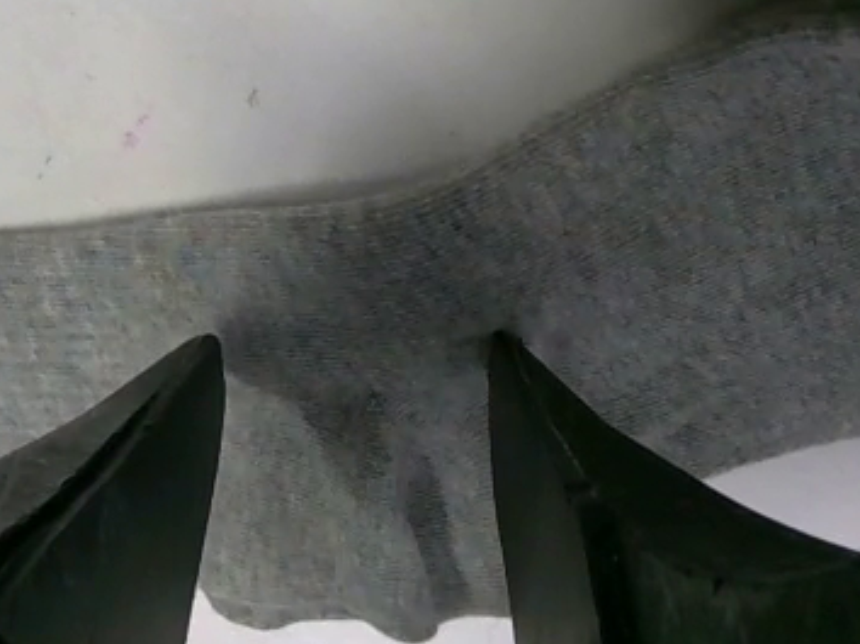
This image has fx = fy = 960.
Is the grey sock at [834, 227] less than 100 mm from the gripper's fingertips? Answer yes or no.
yes
